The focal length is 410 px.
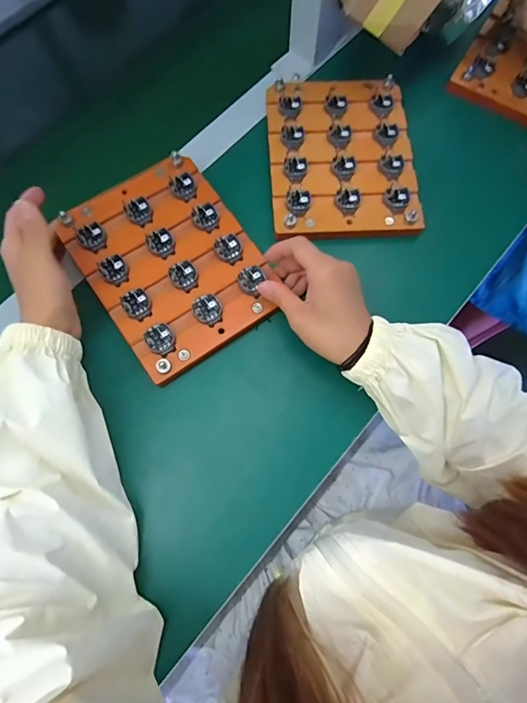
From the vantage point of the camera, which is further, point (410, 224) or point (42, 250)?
point (410, 224)

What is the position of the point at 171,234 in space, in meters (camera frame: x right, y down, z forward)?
(-0.088, -0.112, 0.395)

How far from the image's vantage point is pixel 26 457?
0.29 metres

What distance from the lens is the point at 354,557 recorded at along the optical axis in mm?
256

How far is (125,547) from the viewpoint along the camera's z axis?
320 mm

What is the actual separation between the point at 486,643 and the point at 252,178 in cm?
42.5

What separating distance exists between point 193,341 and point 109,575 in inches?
7.64

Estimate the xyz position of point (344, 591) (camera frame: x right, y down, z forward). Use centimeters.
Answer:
(4.9, 14.6, 25.1)

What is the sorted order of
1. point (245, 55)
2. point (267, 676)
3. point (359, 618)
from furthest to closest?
point (245, 55), point (359, 618), point (267, 676)

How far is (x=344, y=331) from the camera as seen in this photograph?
33.2 cm

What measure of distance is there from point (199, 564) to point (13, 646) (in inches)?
5.80

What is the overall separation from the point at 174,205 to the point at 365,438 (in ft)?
1.10

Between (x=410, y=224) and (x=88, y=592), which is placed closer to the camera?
(x=88, y=592)

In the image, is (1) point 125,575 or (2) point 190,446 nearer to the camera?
(1) point 125,575

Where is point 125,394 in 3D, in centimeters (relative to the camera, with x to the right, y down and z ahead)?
(-12.2, 3.8, 36.7)

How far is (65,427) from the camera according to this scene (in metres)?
0.29

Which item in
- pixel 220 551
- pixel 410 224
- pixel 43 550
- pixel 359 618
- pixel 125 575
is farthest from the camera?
pixel 410 224

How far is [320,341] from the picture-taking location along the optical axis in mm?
345

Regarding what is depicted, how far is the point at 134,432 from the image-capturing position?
364 millimetres

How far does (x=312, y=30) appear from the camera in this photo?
452 mm

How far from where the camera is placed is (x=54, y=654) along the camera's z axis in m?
0.22

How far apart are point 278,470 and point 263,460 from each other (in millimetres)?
16

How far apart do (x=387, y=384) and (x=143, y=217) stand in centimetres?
27.4
